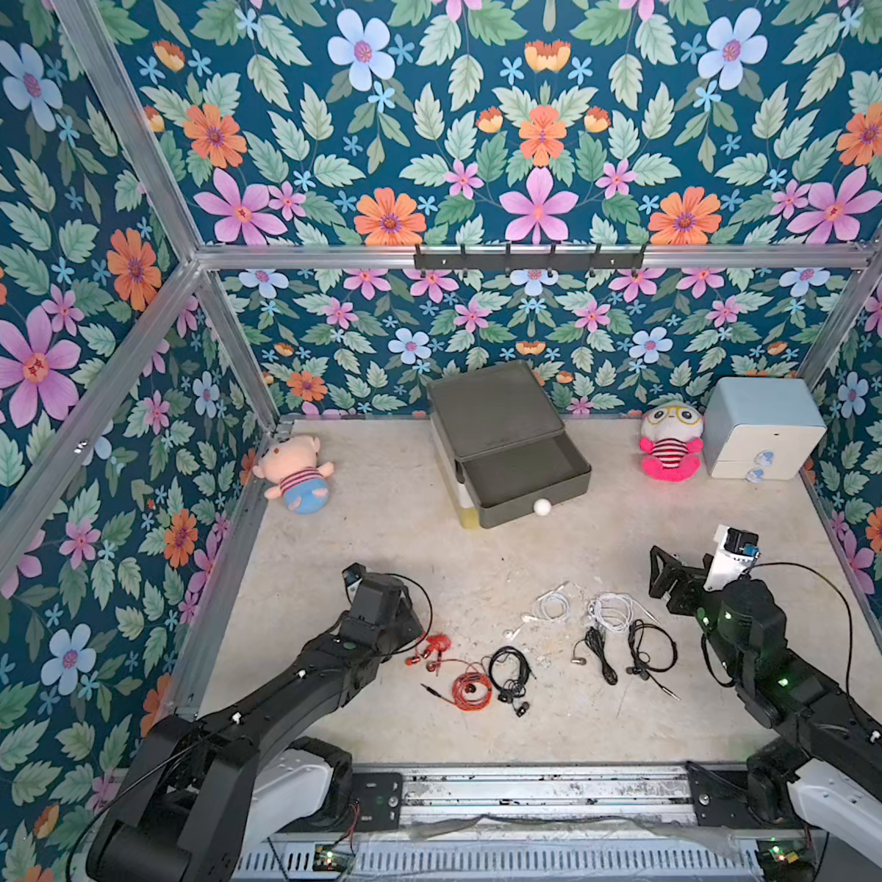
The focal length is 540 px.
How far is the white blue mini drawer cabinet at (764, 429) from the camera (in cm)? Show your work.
Endpoints: (764, 379), (764, 479)
Real size ≈ 20.0 cm
Size in the image = 479 - 379 = 100 px
Depth = focal length × real size / size in the image = 540 × 20.0 / 100 = 108.0 cm
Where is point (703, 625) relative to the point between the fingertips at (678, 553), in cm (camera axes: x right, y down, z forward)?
-0.6, 7.5, -12.1
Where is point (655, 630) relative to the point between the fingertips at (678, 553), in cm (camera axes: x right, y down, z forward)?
-1.0, 14.5, 8.3
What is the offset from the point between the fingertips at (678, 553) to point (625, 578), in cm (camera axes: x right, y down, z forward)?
-4.5, 7.1, 15.2
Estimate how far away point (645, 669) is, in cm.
86.9
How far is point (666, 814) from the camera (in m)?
0.744
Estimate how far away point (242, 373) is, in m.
1.133
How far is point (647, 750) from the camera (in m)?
0.805
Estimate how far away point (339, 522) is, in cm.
105.5
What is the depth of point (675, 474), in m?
1.076
